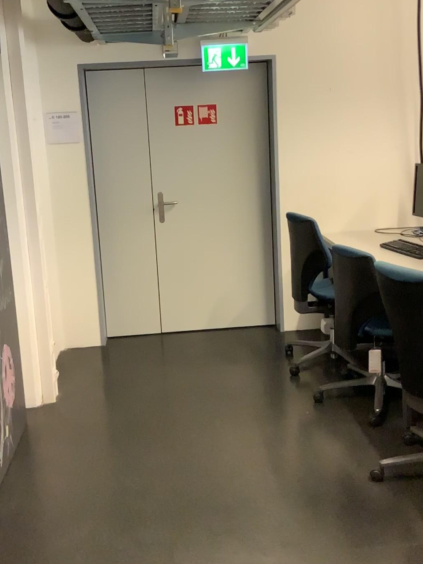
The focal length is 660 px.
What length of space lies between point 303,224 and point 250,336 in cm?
122

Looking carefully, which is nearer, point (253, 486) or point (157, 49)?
point (253, 486)

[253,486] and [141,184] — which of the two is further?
[141,184]

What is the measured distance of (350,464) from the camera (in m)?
3.12

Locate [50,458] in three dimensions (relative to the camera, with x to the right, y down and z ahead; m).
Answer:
(-0.78, 0.86, 3.30)

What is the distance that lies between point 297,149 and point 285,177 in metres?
0.22

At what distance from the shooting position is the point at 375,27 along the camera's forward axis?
15.0 feet

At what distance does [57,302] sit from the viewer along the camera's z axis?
4.57 m

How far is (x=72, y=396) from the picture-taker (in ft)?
13.1

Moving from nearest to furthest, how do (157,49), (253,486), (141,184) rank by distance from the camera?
(253,486)
(157,49)
(141,184)

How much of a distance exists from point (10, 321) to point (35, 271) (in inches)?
18.1

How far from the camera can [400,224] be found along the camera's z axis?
491 cm

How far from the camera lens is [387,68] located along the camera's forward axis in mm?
4647

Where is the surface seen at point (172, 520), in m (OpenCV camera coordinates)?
(-0.16, 0.96, 2.76)

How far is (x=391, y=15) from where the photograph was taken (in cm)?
455

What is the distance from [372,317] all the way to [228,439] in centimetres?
97

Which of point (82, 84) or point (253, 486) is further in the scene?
point (82, 84)

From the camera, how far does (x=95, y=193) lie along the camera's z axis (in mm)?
4803

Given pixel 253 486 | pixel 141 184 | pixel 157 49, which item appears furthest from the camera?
pixel 141 184

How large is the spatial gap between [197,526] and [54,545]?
22.1 inches

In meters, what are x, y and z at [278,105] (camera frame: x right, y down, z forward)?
(0.48, -1.25, 4.65)

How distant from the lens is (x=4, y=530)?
9.07 ft

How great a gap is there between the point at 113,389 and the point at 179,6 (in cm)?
229
